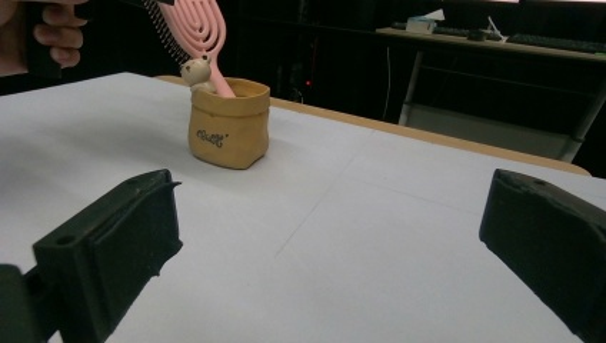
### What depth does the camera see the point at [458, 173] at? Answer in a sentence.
The depth is 34.2cm.

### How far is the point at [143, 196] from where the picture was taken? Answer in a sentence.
I'd say 6.8cm.

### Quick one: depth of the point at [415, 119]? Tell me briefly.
Roughly 165.7cm from the viewpoint.

